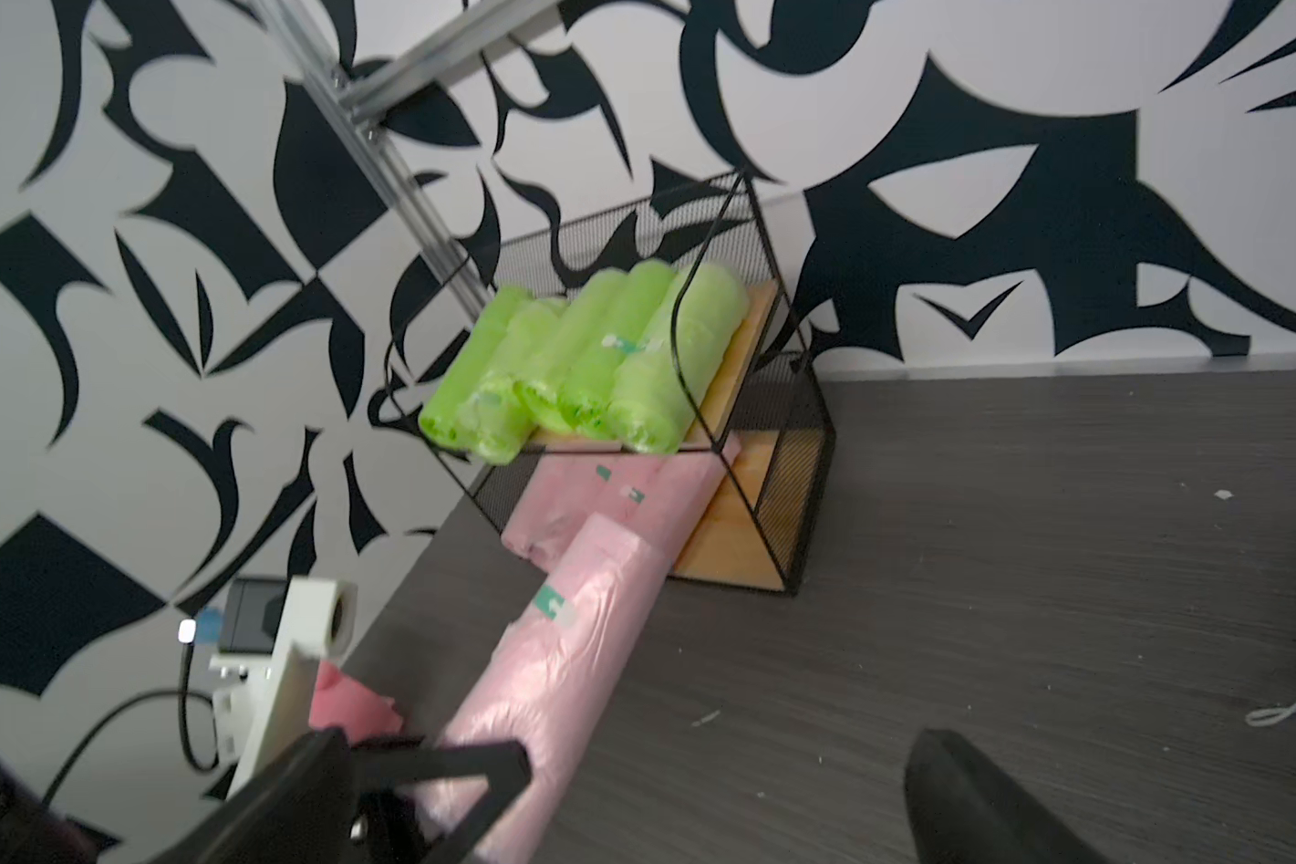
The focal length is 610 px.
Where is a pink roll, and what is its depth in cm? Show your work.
Location: (541, 695)
Endpoints: (491, 661), (598, 717)
Apparent span = sqrt((598 - 491)^2 + (717 - 661)^2) = 121 px
Real span: about 5.3 cm
Depth = focal length * real span / apparent span = 610 * 5.3 / 121 = 26.7 cm
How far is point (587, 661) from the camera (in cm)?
26.8
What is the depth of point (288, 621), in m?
0.262
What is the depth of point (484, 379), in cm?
47.5
